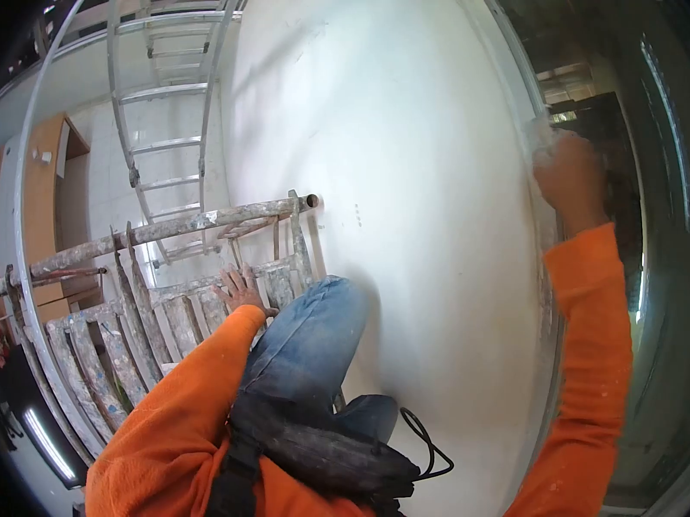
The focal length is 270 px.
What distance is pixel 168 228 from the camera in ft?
1.703

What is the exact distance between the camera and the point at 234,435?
0.207 m

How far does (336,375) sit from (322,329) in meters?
0.089

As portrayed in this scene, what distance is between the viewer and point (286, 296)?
700mm

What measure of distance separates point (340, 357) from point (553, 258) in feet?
1.252

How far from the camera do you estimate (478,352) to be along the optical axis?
445mm

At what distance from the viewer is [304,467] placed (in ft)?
0.735

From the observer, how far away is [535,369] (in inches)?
13.81

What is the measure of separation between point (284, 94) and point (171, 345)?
0.899 meters

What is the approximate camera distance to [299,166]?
0.843 metres

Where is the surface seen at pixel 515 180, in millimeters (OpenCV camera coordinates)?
(252, -118, 324)

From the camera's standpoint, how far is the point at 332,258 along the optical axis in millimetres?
832

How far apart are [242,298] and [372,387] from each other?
1.681 ft

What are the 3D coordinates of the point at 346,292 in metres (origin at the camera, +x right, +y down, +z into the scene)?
(0.002, 0.068, 0.530)

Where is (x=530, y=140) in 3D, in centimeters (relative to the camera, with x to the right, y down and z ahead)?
(26.2, -17.3, 28.6)

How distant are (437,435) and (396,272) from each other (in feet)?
1.556

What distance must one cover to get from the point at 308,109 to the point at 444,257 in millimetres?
602

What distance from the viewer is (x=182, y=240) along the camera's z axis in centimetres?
171.6
